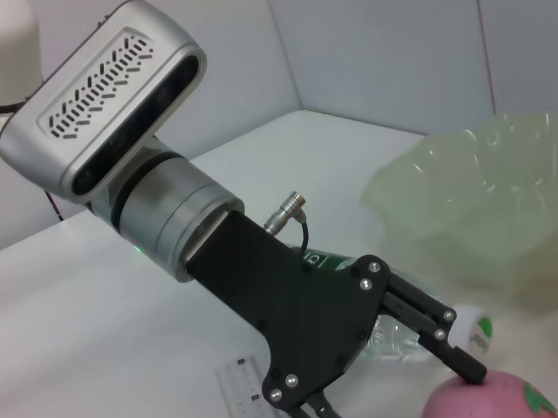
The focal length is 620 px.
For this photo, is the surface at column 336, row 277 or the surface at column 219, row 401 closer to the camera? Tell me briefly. The surface at column 336, row 277, it seems.
